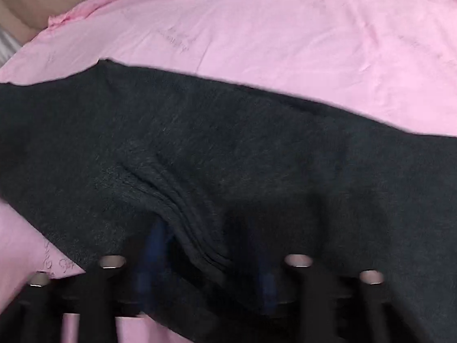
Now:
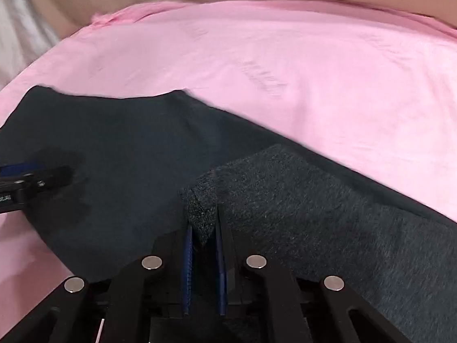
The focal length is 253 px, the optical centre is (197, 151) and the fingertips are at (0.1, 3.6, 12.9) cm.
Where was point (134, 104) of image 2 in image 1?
[70, 80]
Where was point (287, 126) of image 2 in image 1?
[189, 67]
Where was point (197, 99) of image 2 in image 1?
[116, 62]
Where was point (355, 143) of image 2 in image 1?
[254, 68]
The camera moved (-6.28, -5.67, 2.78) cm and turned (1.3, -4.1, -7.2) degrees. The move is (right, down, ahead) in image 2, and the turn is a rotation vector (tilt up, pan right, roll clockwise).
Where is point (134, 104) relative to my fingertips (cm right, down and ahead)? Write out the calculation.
Same point in image 1: (70, 80)
Lens distortion: too large to triangulate
Estimated depth ≈ 28.9 cm
Right of the camera ≈ -7.4 cm
Down from the camera ≈ -5.5 cm
Offset = (right, down, depth) - fingertips = (-7.4, -5.5, 28.9) - (0.1, 3.6, 12.9) = (-7.5, -9.1, 16.0) cm
Is that point where the fingertips would close? no
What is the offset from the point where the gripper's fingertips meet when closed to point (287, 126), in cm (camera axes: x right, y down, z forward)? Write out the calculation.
Same point in image 1: (189, 67)
Lens distortion: small
With the camera's turn undone = (189, 67) rotated by (-1.3, 4.1, 7.2) degrees = (217, 74)
Disparity in x = 217 - 287 = -70 px
Pixels from centre = 217 - 197 = 20 px
Depth = (focal length × move right - pixels from centre × move ahead) / disparity = (253 × (-6.28) - 20 × 2.78) / (-70) = (-1588.84 - 55.6) / (-70) = -1644.44 / (-70) = 23.5 cm
Right of the camera ≈ 8.8 cm
Down from the camera ≈ -2.5 cm
Offset = (right, down, depth) - fingertips = (8.8, -2.5, 23.5) - (0.1, 3.6, 12.9) = (8.7, -6.1, 10.6) cm
Is that point where the fingertips would close? no
